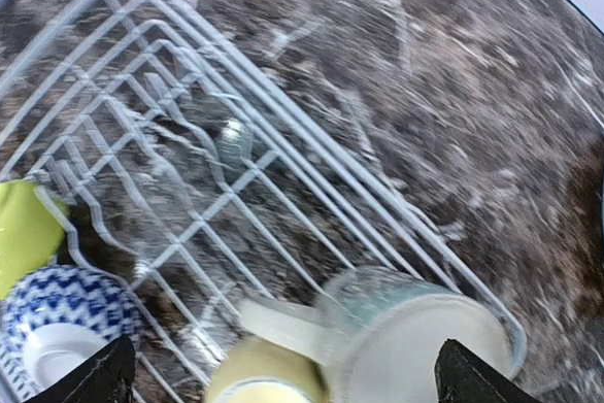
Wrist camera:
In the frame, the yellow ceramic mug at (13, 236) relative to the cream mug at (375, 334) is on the left.
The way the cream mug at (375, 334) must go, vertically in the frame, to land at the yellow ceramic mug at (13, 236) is up.
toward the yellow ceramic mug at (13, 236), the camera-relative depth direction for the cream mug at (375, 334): farther
